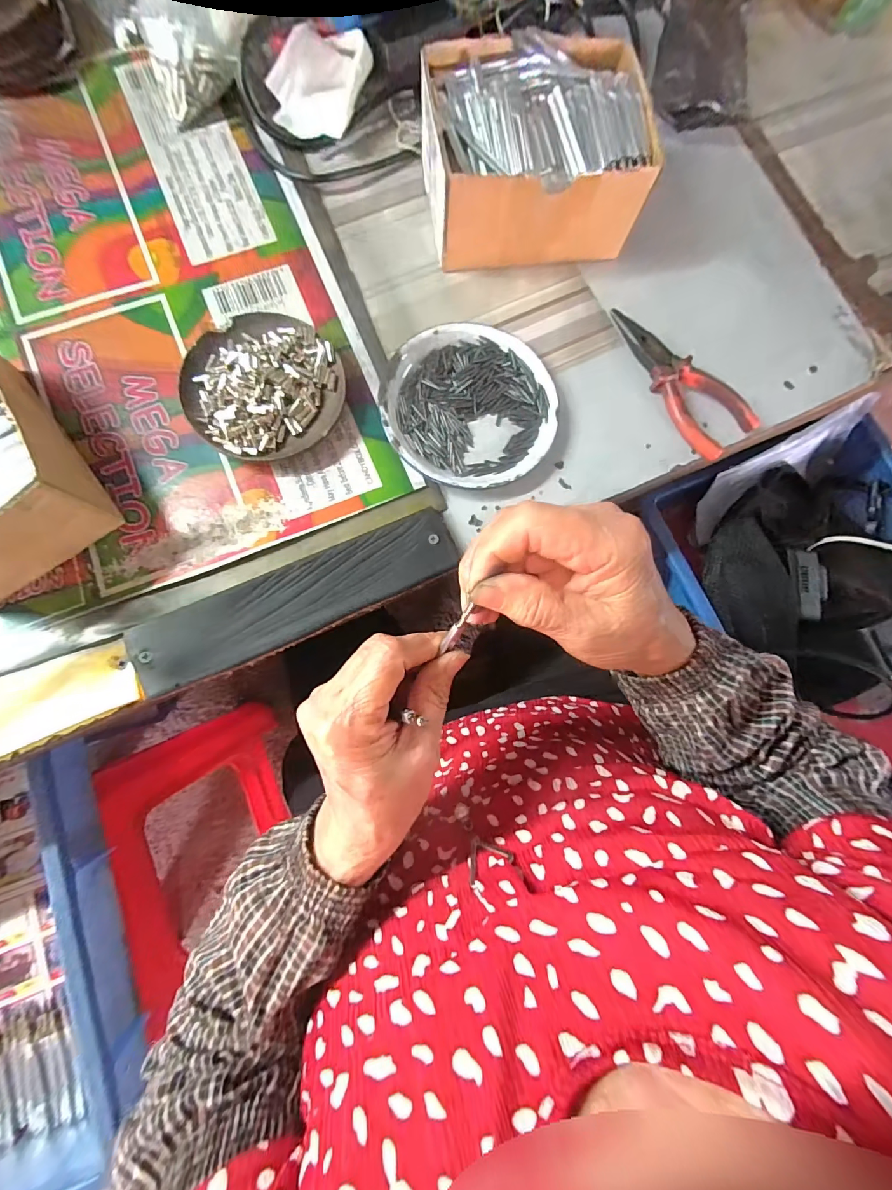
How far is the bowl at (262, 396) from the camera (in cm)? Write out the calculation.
Opposite edges: (178, 386), (346, 386)
True size across the line of sight ≈ 12.4 cm
Apparent size = 346 - 178 = 168 px
Focal length ≈ 420 px
Distance = focal length · true size / apparent size = 420 · 12.4 / 168 = 31.0 cm
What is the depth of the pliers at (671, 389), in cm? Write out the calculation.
Opposite edges: (611, 309), (723, 454)
True size across the line of sight ≈ 15.0 cm
Apparent size = √((723 - 611)² + (454 - 309)²) = 183 px
Distance = focal length · true size / apparent size = 420 · 15.0 / 183 = 34.4 cm
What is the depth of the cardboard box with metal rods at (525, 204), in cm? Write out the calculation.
Opposite edges: (421, 154), (663, 154)
True size across the line of sight ≈ 19.3 cm
Apparent size = 663 - 421 = 242 px
Distance = focal length · true size / apparent size = 420 · 19.3 / 242 = 33.5 cm
